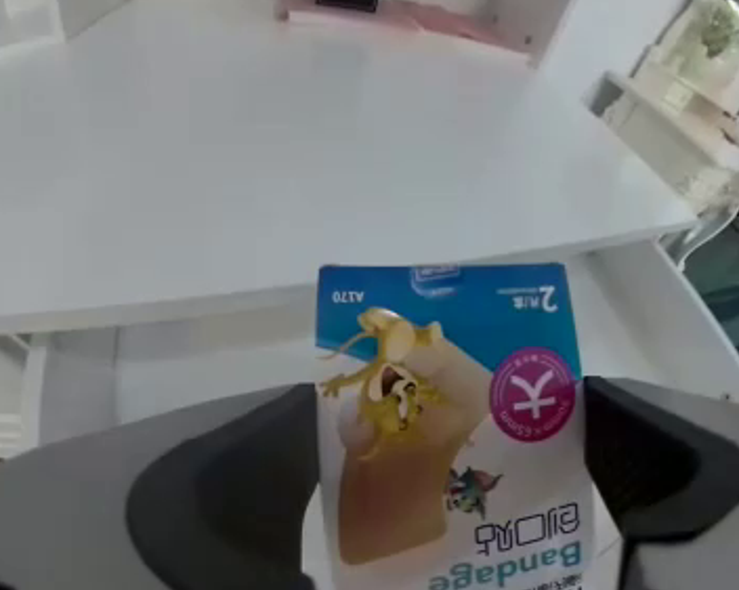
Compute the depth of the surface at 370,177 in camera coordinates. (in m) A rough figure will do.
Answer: 0.19 metres from the camera.
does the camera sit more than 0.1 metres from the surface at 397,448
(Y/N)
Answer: N
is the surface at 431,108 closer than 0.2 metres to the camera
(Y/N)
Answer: N
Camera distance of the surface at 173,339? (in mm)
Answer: Approximately 247 millimetres.
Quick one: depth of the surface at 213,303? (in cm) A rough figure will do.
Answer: I'd say 14 centimetres.
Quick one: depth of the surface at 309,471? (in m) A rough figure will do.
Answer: It's roughly 0.08 metres from the lens.
